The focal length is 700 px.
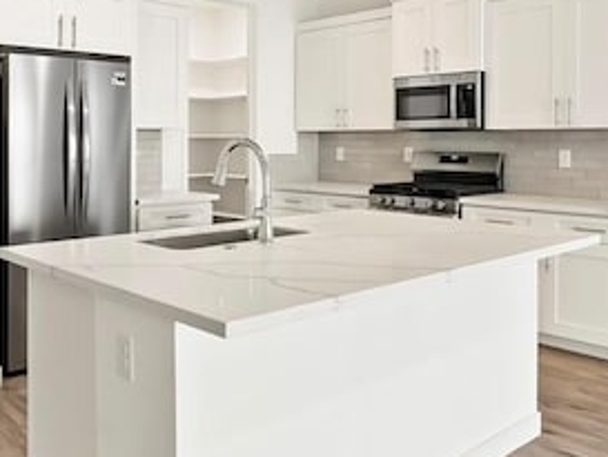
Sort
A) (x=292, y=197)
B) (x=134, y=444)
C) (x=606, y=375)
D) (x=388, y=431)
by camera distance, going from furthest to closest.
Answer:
1. (x=292, y=197)
2. (x=606, y=375)
3. (x=388, y=431)
4. (x=134, y=444)

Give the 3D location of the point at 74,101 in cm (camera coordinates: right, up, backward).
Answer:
(-125, 70, -368)

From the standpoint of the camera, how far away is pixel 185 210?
4.68 m

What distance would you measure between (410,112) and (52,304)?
11.5ft

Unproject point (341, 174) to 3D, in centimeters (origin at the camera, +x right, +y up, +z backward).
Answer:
(33, 50, -628)

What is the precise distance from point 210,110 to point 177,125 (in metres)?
1.58

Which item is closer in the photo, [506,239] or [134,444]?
[134,444]

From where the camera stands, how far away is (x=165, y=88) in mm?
4806

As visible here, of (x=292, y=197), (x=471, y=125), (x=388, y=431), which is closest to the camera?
(x=388, y=431)

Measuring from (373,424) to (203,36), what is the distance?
5061mm

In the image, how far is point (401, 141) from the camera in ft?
18.8

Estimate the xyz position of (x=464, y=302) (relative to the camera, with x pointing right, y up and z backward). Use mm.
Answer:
(585, -258, -2666)

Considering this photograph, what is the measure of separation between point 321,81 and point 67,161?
2772 mm

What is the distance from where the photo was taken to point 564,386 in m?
3.75

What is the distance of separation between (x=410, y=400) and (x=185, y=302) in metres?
1.16

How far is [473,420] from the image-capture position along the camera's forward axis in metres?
2.77

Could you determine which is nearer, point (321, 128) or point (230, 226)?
point (230, 226)

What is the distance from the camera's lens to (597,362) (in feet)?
13.7

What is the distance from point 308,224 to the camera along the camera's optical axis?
301 centimetres

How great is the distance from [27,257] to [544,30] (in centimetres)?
359

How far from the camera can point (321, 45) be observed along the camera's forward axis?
5.85 meters

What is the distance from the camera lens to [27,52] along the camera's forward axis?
141 inches
